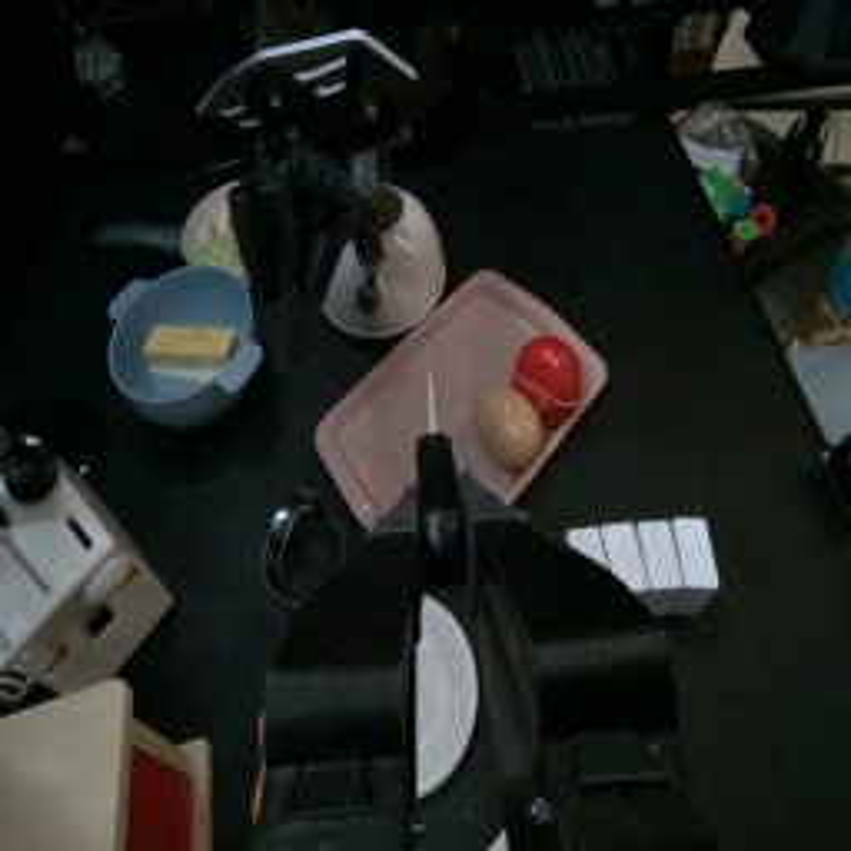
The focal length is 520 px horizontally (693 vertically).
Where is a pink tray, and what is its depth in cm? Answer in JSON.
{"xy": [473, 337], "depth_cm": 47.9}
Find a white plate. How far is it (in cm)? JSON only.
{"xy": [447, 683], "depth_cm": 34.1}
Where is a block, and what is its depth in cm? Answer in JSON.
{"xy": [167, 344], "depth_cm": 44.0}
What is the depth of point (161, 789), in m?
0.267
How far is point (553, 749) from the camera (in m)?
0.072
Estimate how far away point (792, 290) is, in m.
1.012
